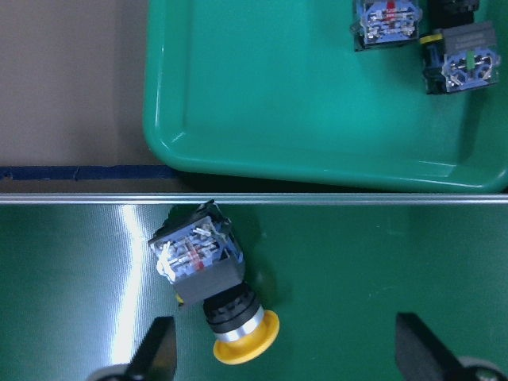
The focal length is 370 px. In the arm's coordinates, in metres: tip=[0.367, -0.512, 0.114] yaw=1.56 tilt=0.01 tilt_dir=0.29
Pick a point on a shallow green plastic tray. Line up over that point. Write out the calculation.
Shallow green plastic tray: at (259, 90)
Where the gripper would land: (276, 280)
Error right in the image ≈ -0.005 m
Error up in the image ≈ 0.114 m
Image right, in the arm's axes = (cos(yaw), sin(yaw)) = (cos(1.56), sin(1.56)) = (0.011, 1.000)
Image up, in the arm's axes = (-sin(yaw), cos(yaw)) = (-1.000, 0.011)
Move = error right × image right + error up × image up = -0.005 × (0.011, 1.000) + 0.114 × (-1.000, 0.011) = (-0.114, -0.004) m
Goal = tip + move = (0.367, -0.512) + (-0.114, -0.004) = (0.253, -0.516) m
Distance to move = √((-0.114)² + (-0.004)²) = 0.114 m
Already lined up (within 0.02 m)? 0.114 ≥ 0.02, so no
